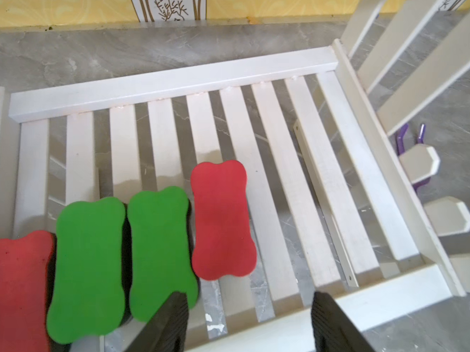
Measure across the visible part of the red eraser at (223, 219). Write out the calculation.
Actual size ≈ 3.3 cm
Edges: (195, 222), (248, 218)
Size in the image = √((248 − 195)² + (222 − 218)²) = 53 px
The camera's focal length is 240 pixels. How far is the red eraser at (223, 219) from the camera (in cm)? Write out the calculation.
Distance = focal length × actual size ÷ size in the image = 240 × 3.3 ÷ 53 = 14.9 cm
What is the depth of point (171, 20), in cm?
44.4
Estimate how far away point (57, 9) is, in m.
0.393
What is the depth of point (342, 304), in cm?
15.0
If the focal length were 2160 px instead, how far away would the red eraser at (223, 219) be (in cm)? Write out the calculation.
Distance = focal length × actual size ÷ size in the image = 2160 × 3.3 ÷ 53 = 134.5 cm
